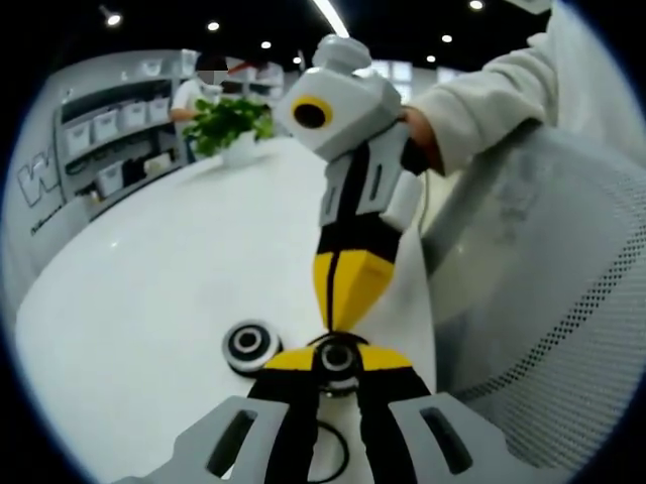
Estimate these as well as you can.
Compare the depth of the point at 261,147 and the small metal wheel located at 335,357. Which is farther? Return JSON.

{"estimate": "point at 261,147"}

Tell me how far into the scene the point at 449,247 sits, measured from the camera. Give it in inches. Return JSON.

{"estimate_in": 8.7}

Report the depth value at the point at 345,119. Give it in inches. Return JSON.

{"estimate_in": 4.7}

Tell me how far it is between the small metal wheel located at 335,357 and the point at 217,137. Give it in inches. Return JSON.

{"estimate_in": 31.2}

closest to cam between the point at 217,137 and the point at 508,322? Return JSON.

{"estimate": "point at 508,322"}

